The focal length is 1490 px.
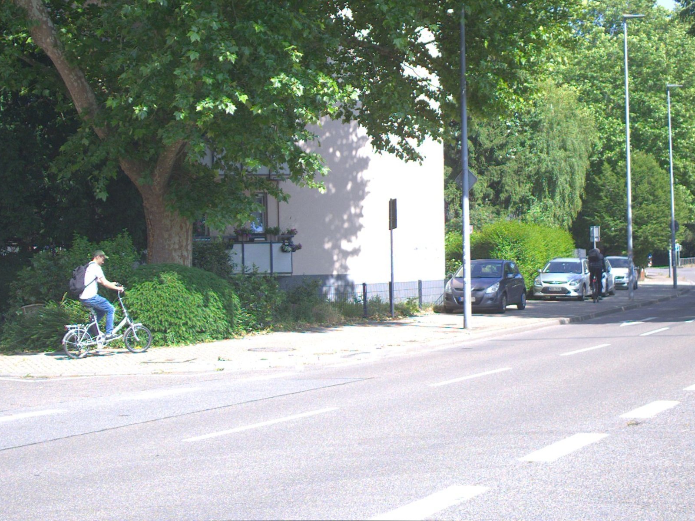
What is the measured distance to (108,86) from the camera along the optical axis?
98.6ft

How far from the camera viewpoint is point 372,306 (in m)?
38.2

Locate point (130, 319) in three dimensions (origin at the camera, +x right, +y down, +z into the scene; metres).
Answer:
(-3.75, 1.02, 25.65)

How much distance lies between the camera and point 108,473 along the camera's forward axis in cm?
1093

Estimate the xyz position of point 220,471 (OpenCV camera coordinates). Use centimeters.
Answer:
(-92, 152, 1080)

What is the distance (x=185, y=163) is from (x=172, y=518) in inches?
867

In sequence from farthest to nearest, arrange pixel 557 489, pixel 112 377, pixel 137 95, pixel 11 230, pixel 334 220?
pixel 334 220 → pixel 11 230 → pixel 137 95 → pixel 112 377 → pixel 557 489

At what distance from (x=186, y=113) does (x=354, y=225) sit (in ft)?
63.6

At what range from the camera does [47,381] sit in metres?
21.4

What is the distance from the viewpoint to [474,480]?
996cm

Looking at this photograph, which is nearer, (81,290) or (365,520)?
(365,520)

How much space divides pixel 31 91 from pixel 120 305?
10.8 m

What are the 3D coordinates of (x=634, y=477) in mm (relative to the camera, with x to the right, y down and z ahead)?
(1912, 1435, 9953)

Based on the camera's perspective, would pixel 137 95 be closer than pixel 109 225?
Yes

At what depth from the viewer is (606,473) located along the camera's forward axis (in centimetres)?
1023

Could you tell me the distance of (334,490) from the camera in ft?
31.9

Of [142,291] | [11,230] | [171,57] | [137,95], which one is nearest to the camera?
[171,57]

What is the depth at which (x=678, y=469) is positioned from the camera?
10.3 m

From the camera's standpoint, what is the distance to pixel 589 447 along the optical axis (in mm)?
11545

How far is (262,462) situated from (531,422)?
3245mm

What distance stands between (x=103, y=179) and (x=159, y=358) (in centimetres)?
969

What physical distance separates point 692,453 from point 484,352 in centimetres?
1419

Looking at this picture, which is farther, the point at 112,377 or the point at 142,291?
the point at 142,291
